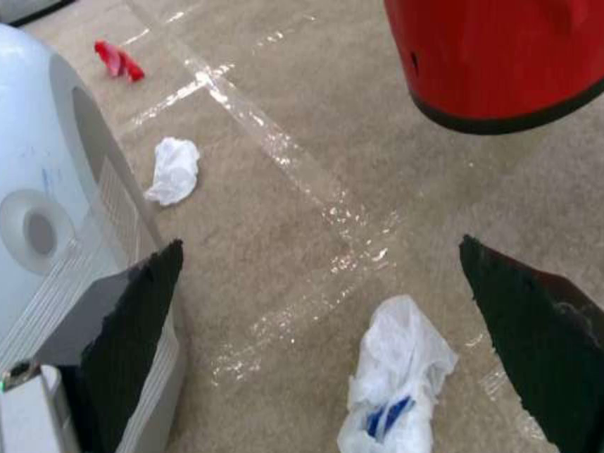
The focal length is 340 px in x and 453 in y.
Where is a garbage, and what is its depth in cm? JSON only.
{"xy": [385, 439], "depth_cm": 21.9}
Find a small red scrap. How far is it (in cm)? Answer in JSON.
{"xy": [115, 58], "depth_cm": 94.8}
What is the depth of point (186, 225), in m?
0.476
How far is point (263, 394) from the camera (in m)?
0.304
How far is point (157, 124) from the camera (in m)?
0.695
